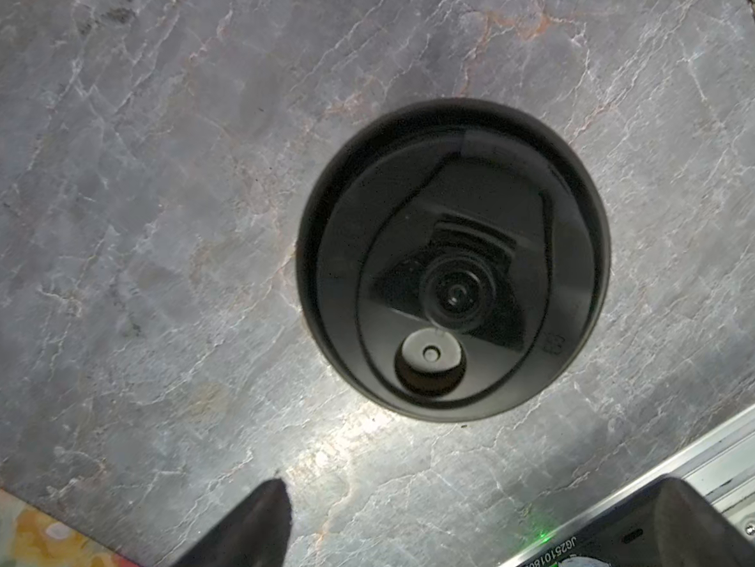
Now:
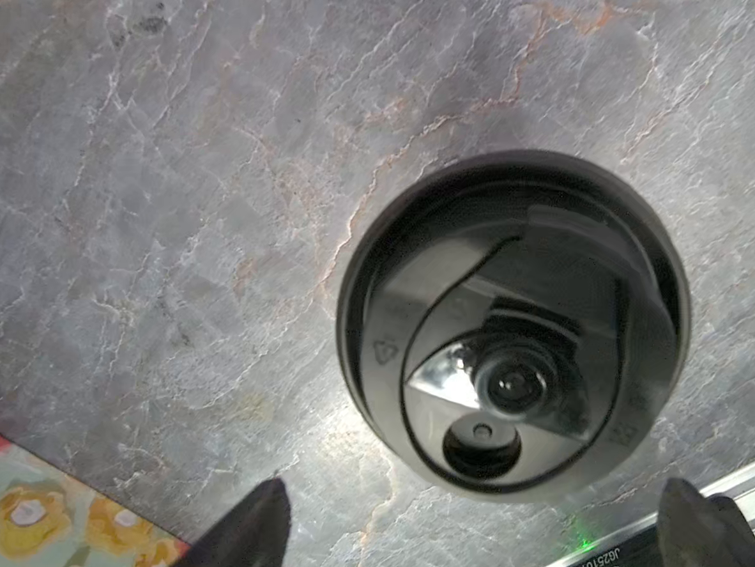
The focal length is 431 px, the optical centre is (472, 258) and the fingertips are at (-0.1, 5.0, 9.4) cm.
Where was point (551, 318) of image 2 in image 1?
[489, 232]
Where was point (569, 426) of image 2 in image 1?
[507, 337]
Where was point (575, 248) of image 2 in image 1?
[505, 162]
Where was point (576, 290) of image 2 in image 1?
[509, 206]
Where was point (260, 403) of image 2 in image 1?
[213, 396]
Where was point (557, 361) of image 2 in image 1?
[495, 274]
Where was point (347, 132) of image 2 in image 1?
[309, 121]
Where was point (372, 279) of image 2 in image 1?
[327, 207]
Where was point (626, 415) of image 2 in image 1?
[555, 325]
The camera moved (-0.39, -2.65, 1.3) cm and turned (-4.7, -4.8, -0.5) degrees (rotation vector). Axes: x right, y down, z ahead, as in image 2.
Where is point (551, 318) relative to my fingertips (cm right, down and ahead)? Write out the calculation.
Match in image 1: (489, 232)
Lens distortion: small
With the camera's turn undone = (489, 232) rotated by (4.7, 4.8, 0.5) degrees = (526, 196)
Shift in y = 196 − 318 = -122 px
Pixels from centre = 196 − 258 = -62 px
Depth = (focal length × move down − pixels from centre × move ahead) ÷ shift = (431 × (-2.65) − (-62) × 1.3) ÷ (-122) = (-1142.15 − (-80.6)) ÷ (-122) = -1061.55 ÷ (-122) = 8.7 cm
Right of the camera = (x − centre x) × depth ÷ focal length = (551 − 472) × 8.7 ÷ 431 = 1.6 cm
Down from the camera = (y − centre y) × depth ÷ focal length = (318 − 258) × 8.7 ÷ 431 = 1.2 cm
From the fingertips = (right, down, depth) − fingertips = (1.6, 1.2, 8.7) − (-0.1, 5.0, 9.4) = (1.7, -3.8, -0.7) cm
Between the fingers? no
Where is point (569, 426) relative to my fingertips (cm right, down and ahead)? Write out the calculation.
Match in image 1: (507, 337)
Lens distortion: small
With the camera's turn undone = (507, 337) rotated by (4.7, 4.8, 0.5) degrees = (543, 302)
Shift in y = 302 − 426 = -124 px
Pixels from centre = 302 − 258 = 44 px
Depth = (focal length × move down − pixels from centre × move ahead) ÷ shift = (431 × (-2.65) − 44 × 1.3) ÷ (-124) = (-1142.15 − 57.2) ÷ (-124) = -1199.35 ÷ (-124) = 9.7 cm
Right of the camera ≈ 2.2 cm
Down from the camera ≈ 3.5 cm
From the fingertips = (right, down, depth) − fingertips = (2.2, 3.5, 9.7) − (-0.1, 5.0, 9.4) = (2.3, -1.5, 0.3) cm
Between the fingers? maybe
